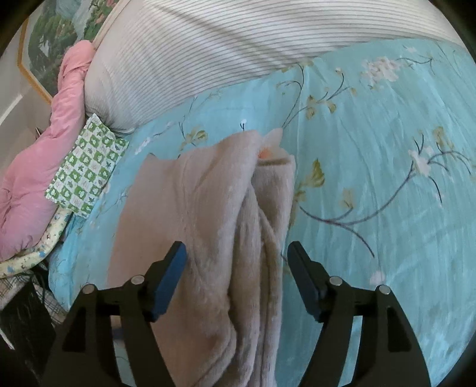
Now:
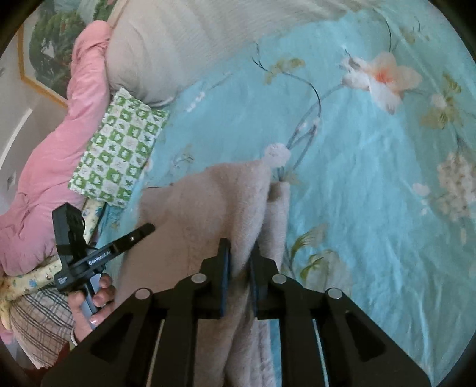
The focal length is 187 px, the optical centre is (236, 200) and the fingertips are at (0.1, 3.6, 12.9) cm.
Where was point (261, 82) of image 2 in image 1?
[178, 147]
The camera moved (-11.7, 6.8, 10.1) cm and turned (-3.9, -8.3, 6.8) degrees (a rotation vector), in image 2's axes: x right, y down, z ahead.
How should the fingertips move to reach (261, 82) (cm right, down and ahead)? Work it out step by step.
In image 1: (178, 147)
Lens distortion: too large to triangulate
Depth by eye ≈ 25.0 cm
Right of the camera ≈ 4.0 cm
Down from the camera ≈ -18.7 cm
From the fingertips = (right, down, depth) - fingertips = (4.0, -18.7, 25.0) - (0.1, 3.6, 12.9) = (3.9, -22.3, 12.1) cm
Would the fingertips close on that exact spot? no
